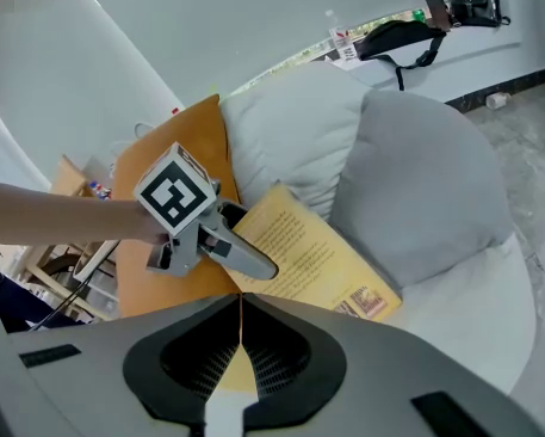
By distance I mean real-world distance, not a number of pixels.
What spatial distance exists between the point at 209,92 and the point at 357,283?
96.0 centimetres

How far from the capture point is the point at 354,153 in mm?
267

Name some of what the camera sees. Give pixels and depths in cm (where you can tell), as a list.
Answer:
- grey pillow (428, 185)
- book (326, 256): 24.1 cm

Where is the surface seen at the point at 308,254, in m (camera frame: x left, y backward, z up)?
(-0.049, -0.247, -0.049)

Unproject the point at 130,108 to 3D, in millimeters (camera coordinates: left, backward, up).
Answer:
(857, -787, 677)

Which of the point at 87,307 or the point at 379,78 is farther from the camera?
the point at 87,307

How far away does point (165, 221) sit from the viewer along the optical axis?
0.16m

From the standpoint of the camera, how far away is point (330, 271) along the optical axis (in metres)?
0.24

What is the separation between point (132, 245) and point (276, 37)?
0.94 metres

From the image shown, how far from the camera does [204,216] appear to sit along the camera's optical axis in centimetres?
18.8

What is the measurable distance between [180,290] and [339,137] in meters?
0.39

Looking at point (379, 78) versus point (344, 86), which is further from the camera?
point (379, 78)

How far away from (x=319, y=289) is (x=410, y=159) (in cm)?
20.2

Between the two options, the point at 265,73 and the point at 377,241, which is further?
the point at 265,73

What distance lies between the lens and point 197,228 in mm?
180

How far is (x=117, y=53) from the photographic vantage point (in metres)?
0.53

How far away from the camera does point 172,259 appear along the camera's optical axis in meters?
0.19

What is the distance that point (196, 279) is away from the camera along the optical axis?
1.013 feet
